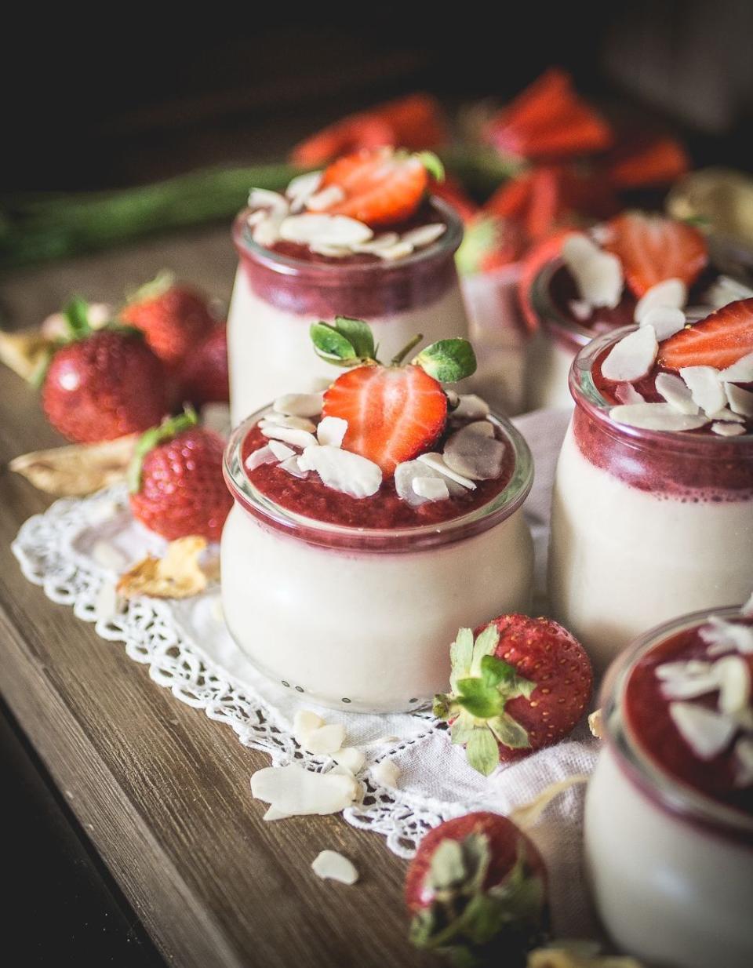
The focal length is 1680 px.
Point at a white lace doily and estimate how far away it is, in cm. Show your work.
Pixel: (269, 708)
Edges: (22, 534), (579, 830)
Size in pixels = √((579 − 22)² + (830 − 534)²) = 631 px
True size ≈ 15.8 cm
Depth = focal length × true size / size in pixels = 1680 × 15.8 / 631 = 42.1 cm
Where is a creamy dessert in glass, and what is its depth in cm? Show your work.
Pixel: (372, 536)
Edges: (300, 690), (448, 373)
Size in pixels = √((448 − 300)² + (690 − 373)²) = 350 px
True size ≈ 8.3 cm
Depth = focal length × true size / size in pixels = 1680 × 8.3 / 350 = 39.8 cm
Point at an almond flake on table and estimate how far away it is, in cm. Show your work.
Pixel: (303, 790)
Edges: (251, 784), (356, 795)
Size in pixels = √((356 − 251)² + (795 − 784)²) = 106 px
True size ≈ 2.5 cm
Depth = focal length × true size / size in pixels = 1680 × 2.5 / 106 = 39.6 cm
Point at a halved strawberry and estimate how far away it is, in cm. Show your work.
Pixel: (388, 413)
Edges: (324, 399), (444, 423)
Size in pixels = √((444 − 324)² + (423 − 399)²) = 122 px
True size ≈ 2.9 cm
Depth = focal length × true size / size in pixels = 1680 × 2.9 / 122 = 39.9 cm
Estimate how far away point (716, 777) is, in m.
0.33
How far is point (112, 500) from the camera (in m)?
0.50
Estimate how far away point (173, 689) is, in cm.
42.7
